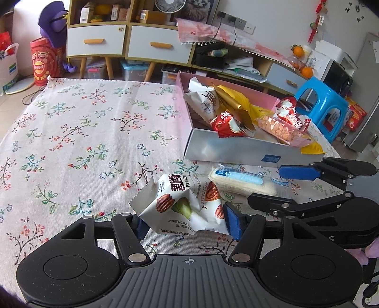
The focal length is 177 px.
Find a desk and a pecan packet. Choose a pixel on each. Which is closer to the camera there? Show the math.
Desk: at (83, 132), depth ≈ 21.2 cm
Pecan packet: at (182, 204), depth ≈ 12.1 cm
Depths: 12.1 < 21.2
Closer: pecan packet
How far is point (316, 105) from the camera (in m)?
0.872
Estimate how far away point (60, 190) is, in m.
0.149
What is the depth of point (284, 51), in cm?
109.9
